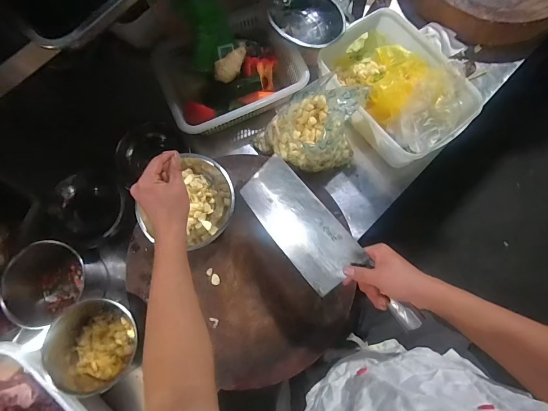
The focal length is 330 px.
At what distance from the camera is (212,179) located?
2.152 ft

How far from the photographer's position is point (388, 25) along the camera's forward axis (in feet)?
2.490

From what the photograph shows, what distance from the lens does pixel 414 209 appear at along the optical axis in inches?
82.87

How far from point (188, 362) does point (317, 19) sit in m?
0.753

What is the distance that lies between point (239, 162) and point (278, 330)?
1.083 ft

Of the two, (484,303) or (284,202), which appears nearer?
(484,303)

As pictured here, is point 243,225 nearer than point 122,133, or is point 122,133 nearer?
point 243,225

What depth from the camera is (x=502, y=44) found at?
2.658 ft

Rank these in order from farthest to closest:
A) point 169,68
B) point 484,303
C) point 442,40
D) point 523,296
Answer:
point 523,296
point 442,40
point 169,68
point 484,303

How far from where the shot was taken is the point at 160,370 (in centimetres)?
37.4

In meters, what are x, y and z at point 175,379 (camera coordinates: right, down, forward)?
(-0.112, 0.198, 0.371)

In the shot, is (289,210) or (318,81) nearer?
(289,210)

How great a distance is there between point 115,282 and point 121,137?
12.37 inches

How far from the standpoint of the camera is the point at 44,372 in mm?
534

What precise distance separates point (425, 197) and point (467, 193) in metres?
0.266

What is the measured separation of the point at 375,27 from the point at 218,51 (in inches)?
15.07

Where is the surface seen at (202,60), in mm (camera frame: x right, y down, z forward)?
(-148, -298, 671)

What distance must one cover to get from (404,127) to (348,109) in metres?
0.161

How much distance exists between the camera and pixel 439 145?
65.9 centimetres

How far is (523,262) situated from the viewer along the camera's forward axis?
1.613m

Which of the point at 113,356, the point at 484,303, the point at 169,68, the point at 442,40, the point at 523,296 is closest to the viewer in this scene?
the point at 484,303

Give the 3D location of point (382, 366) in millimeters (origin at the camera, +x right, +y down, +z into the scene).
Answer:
(131, 195, 393)

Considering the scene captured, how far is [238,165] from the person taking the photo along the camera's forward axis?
2.153ft
